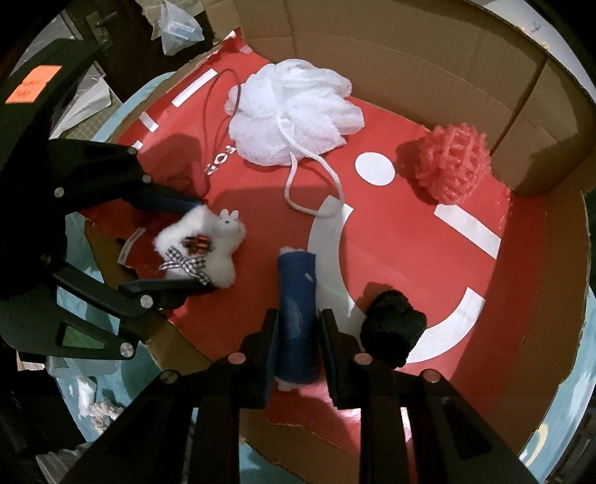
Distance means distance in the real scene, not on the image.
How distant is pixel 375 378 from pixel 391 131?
192 mm

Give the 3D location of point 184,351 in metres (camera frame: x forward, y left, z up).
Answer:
(0.118, 0.069, -0.056)

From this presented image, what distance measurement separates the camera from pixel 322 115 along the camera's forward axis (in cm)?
12.3

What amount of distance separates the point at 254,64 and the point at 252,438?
323mm

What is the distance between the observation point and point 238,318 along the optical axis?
5.43 inches

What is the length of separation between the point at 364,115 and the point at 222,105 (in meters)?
0.140

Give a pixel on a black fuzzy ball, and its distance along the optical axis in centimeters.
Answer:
(393, 331), 10.1 centimeters

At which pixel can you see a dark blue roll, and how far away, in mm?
(298,283), 120 mm

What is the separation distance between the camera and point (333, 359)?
77 mm

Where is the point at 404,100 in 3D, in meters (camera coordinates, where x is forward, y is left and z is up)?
(0.152, -0.095, 0.141)

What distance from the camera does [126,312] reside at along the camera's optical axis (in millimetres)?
85

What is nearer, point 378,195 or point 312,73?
point 312,73

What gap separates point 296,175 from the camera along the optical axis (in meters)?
0.160

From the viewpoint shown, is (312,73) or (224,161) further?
(224,161)

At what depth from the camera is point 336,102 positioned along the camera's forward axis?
12.0cm

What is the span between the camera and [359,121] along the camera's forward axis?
0.419 feet

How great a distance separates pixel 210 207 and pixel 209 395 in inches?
5.63

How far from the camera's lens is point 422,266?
0.445 feet
